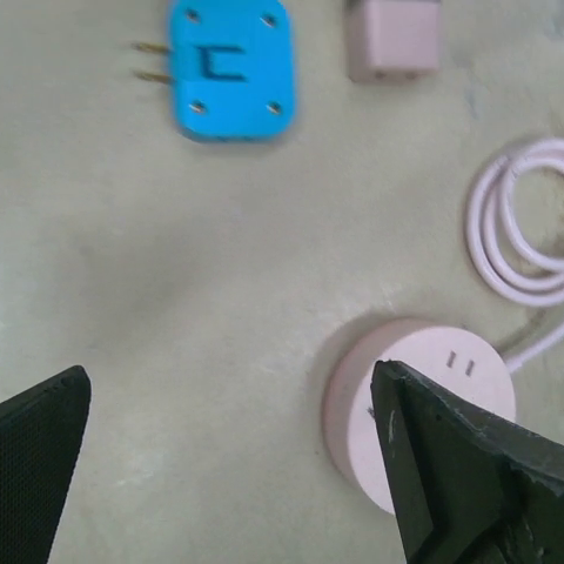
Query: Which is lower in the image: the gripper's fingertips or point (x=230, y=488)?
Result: In the image, point (x=230, y=488) appears lower than the gripper's fingertips.
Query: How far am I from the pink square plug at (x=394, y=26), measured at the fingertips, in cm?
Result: 18.4 centimeters, roughly.
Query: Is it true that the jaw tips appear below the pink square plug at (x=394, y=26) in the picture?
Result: Yes.
